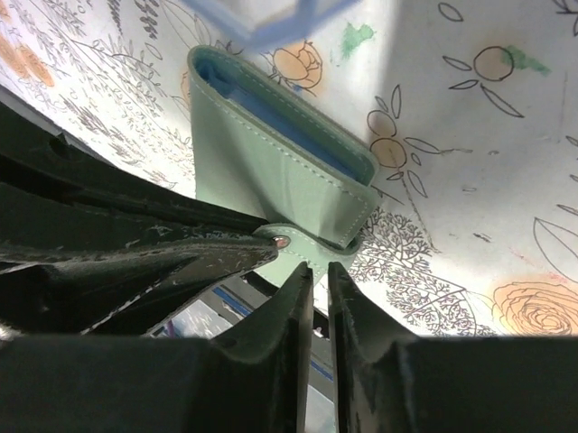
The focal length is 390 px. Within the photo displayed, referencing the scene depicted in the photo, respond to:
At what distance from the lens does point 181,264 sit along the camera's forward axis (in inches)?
5.45

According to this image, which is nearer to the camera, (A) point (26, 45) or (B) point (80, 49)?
(B) point (80, 49)

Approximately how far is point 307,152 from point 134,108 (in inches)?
5.22

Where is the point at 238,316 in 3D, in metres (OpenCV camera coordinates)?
(-0.042, 0.086, 0.339)

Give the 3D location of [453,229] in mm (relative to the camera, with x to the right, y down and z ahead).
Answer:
(53, 4, 122)

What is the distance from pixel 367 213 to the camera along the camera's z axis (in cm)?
12.5

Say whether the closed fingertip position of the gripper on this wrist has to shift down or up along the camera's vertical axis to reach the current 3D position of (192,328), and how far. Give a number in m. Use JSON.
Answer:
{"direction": "down", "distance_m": 0.139}

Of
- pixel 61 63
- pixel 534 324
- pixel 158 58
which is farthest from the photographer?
pixel 61 63

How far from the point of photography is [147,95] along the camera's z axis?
19.5cm

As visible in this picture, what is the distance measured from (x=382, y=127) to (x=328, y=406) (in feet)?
1.04

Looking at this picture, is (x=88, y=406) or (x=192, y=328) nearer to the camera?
(x=88, y=406)

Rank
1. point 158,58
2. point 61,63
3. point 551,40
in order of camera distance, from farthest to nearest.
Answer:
point 61,63 → point 158,58 → point 551,40

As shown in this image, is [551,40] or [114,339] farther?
[551,40]

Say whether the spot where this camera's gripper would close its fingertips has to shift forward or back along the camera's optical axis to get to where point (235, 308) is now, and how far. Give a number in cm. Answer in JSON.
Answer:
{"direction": "forward", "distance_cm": 18.8}

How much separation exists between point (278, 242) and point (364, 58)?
81 mm

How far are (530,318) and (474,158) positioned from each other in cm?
6.5

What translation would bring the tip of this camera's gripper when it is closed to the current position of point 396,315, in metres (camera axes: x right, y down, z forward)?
(0.039, 0.027, 0.031)

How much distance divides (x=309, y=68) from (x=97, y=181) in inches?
2.79

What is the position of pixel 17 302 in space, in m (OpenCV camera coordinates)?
(-0.074, 0.024, 0.112)

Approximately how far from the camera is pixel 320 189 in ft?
0.41

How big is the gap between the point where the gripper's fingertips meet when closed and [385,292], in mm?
43

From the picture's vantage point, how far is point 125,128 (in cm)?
24.0

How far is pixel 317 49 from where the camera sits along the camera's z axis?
111 millimetres

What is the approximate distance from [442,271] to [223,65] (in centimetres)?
10.6

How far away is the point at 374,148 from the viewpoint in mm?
121

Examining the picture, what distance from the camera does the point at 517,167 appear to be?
0.09 m

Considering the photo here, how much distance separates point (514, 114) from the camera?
8.6cm
